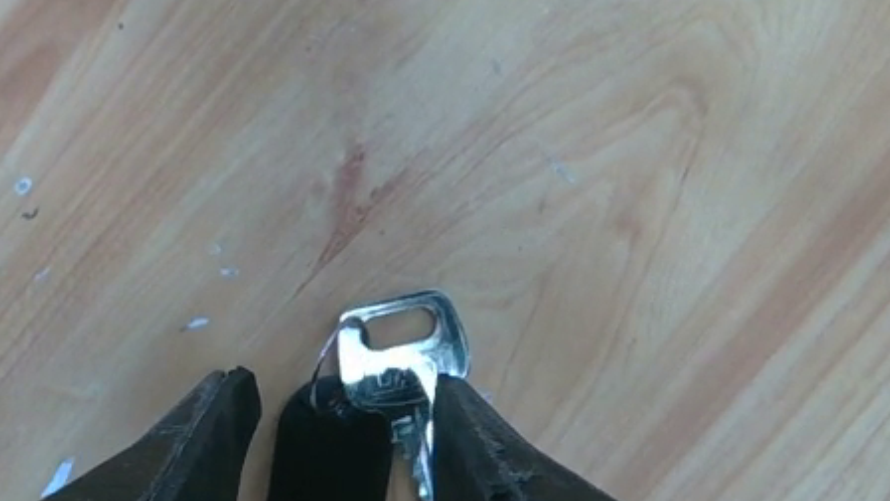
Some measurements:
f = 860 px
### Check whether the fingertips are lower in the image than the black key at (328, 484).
no

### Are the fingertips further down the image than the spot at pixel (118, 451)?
no

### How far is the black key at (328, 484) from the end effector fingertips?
about 2.0 cm

